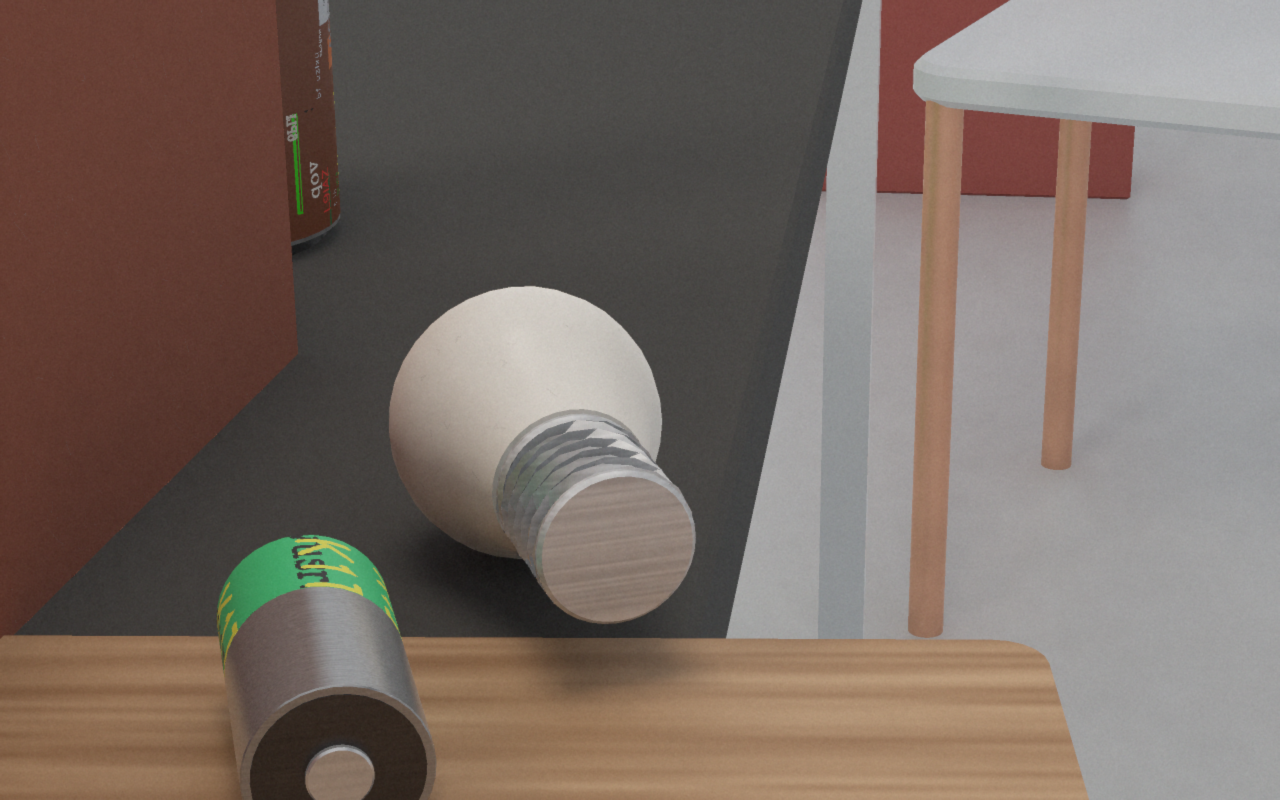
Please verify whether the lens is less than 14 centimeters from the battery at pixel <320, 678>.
No.

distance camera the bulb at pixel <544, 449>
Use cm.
36.3 centimeters.

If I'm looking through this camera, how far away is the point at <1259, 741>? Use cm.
171.3 centimeters.

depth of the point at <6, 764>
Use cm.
34.1 centimeters.

